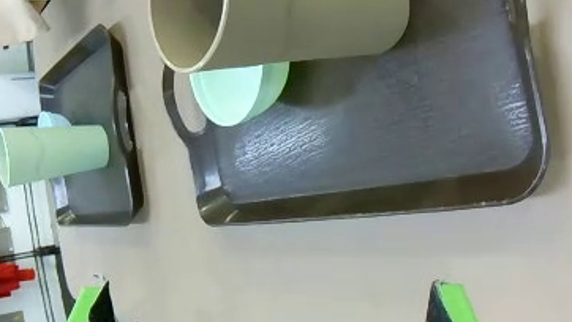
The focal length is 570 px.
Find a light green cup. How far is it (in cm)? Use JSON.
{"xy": [32, 153], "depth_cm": 74.1}
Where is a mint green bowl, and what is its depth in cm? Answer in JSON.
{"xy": [233, 97], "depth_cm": 47.1}
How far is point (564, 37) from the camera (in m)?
0.294
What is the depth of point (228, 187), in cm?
58.5
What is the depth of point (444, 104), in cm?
36.7
